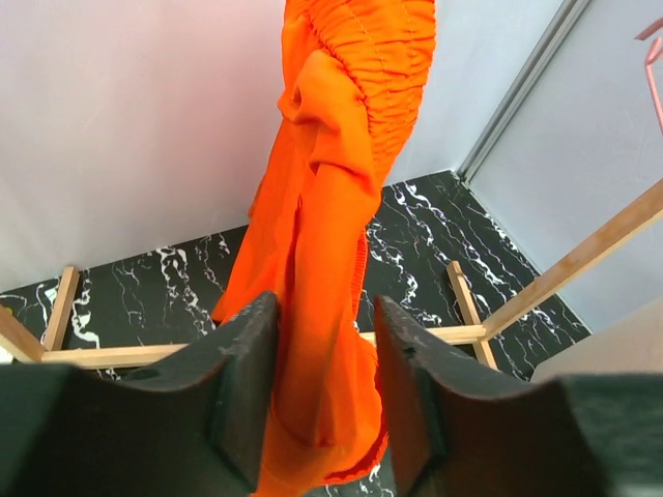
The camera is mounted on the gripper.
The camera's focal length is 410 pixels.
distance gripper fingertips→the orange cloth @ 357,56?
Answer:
8.6 cm
